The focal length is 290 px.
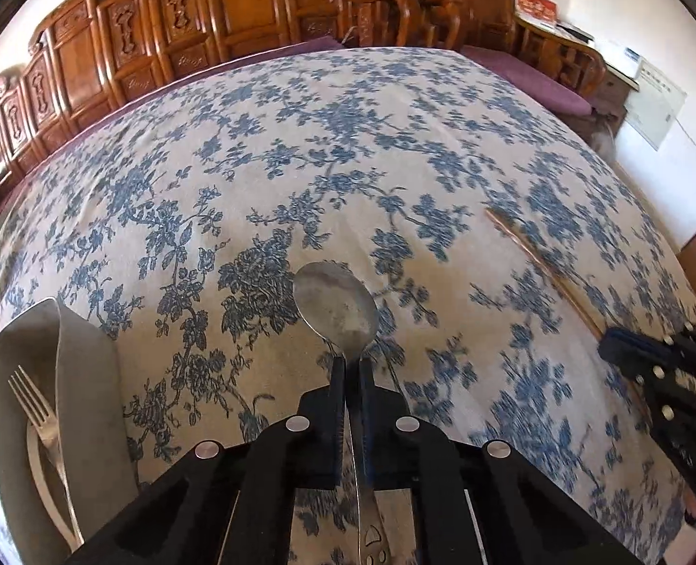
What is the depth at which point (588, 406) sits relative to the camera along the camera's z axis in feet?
0.39

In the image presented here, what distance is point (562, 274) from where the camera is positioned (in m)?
0.16

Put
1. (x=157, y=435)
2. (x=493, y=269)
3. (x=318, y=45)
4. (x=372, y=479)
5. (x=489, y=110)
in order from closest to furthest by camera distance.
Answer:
(x=372, y=479) < (x=157, y=435) < (x=493, y=269) < (x=489, y=110) < (x=318, y=45)

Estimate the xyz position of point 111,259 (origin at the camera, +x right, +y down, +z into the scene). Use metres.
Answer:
(-0.191, -0.021, 0.180)

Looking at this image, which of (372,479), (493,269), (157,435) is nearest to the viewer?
(372,479)

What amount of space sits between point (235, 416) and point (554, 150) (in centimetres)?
38.2

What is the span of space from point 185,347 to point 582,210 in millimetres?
326

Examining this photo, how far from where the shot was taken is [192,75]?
2.380 ft

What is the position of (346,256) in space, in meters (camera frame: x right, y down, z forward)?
(-0.001, -0.015, 0.172)

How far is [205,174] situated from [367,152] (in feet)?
0.46

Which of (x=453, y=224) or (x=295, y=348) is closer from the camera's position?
(x=295, y=348)

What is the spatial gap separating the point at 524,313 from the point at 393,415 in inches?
4.55

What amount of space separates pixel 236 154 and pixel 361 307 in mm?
192

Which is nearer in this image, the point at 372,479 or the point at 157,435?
the point at 372,479

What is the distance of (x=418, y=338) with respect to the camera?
0.477ft

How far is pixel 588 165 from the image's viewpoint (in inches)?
9.47

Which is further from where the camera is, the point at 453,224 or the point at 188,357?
the point at 453,224

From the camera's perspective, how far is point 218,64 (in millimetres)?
775

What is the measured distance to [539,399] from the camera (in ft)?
0.41

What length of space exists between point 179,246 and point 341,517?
0.19 m

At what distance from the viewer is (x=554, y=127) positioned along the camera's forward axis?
0.28 metres

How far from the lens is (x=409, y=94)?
0.29 m

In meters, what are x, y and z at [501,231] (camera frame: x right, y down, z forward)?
(0.106, -0.036, 0.182)
